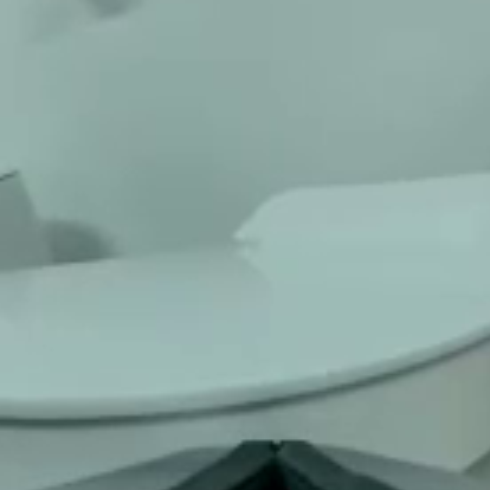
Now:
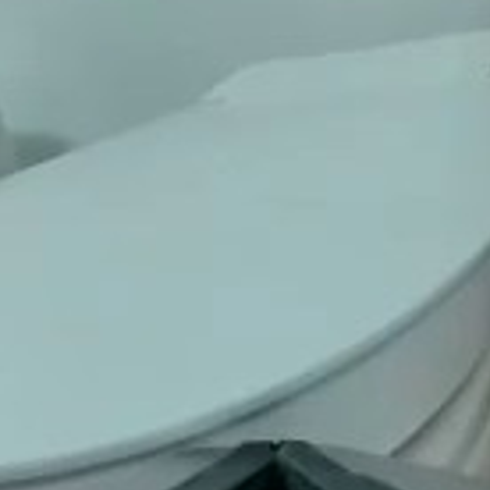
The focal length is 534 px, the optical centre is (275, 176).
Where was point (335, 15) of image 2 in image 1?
[366, 135]
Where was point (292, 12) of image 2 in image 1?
[324, 130]
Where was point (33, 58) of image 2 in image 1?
[68, 156]
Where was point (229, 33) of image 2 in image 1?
[260, 147]
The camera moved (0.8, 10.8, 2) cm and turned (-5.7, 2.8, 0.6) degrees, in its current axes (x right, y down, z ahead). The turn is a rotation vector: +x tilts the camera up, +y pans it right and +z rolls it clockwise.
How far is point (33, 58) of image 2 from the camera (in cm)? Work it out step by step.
Match in image 1: (68, 156)
Lens distortion: too large to triangulate
Estimated depth ≈ 113.1 cm
